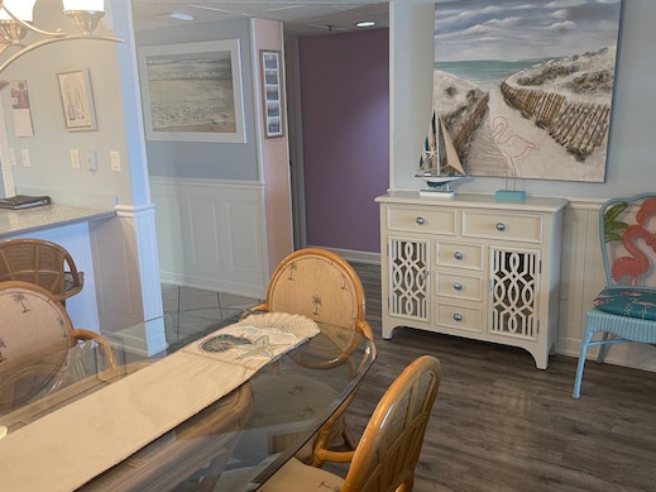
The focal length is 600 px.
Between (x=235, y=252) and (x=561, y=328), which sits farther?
(x=235, y=252)

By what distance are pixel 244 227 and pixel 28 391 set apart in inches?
115

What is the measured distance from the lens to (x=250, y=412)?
5.44ft

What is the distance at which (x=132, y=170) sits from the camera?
345 cm

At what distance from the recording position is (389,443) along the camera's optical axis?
4.11ft

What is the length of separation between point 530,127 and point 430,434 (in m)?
1.75

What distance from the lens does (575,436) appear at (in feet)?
8.75

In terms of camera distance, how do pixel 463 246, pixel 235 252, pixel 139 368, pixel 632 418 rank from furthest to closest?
pixel 235 252, pixel 463 246, pixel 632 418, pixel 139 368

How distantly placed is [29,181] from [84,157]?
0.65 m

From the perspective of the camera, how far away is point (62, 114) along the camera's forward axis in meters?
3.67

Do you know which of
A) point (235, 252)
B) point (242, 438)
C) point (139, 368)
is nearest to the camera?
point (242, 438)

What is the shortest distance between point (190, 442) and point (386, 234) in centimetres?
236

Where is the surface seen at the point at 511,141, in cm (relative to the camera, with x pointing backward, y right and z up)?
(-340, 104, 60)

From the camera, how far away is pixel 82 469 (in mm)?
1326

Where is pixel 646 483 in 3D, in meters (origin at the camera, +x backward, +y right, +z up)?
(-2.33, 1.23, -0.91)

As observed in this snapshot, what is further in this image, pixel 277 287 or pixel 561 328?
pixel 561 328

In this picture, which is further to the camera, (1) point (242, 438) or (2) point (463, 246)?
(2) point (463, 246)

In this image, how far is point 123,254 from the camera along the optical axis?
360cm

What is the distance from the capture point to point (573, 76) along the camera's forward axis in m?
3.15

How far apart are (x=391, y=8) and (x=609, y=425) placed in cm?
261

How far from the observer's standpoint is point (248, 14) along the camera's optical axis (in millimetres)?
4026

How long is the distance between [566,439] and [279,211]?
2.75 metres

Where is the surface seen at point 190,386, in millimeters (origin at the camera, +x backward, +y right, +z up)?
(-1709, -388, -395)
